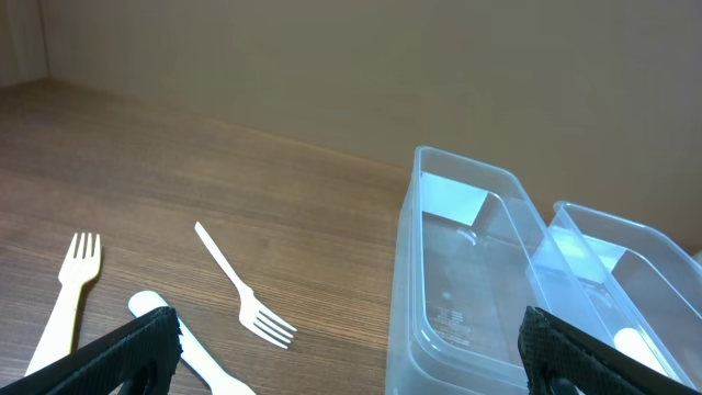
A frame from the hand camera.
Input: For alignment with the white fork handle at <55, 345>, how should the TCP move across and up or down in its own frame? (in centimetres)
Output: 19.4 centimetres to the left, 11.5 centimetres down
Input: how far away is the white fork handle at <55, 345> from the camera in this shot
(in centimetres)
Output: 23.1 centimetres
